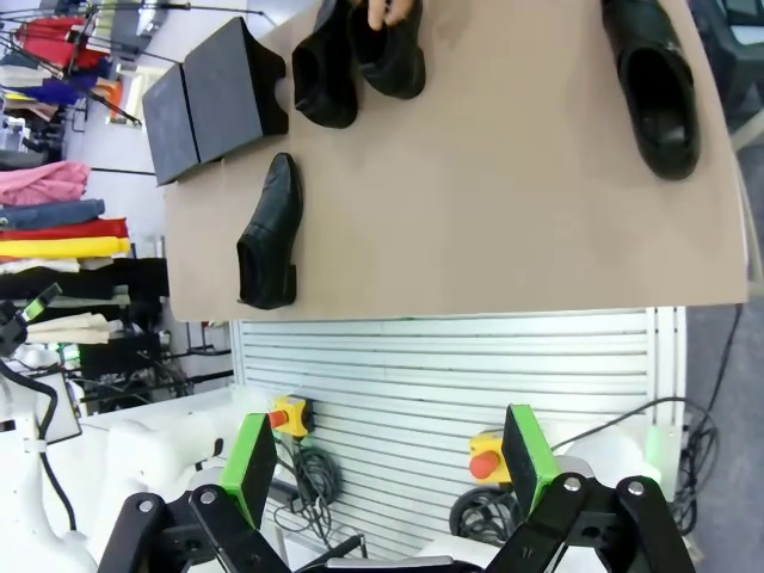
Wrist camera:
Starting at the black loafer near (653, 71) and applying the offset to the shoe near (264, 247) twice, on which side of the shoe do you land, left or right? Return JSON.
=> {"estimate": "left"}
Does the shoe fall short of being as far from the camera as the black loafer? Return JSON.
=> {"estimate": "no"}
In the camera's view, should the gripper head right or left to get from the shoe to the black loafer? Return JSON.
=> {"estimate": "right"}
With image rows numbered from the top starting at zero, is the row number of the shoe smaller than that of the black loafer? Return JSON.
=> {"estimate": "no"}
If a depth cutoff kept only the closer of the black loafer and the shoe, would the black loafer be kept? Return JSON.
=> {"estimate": "yes"}
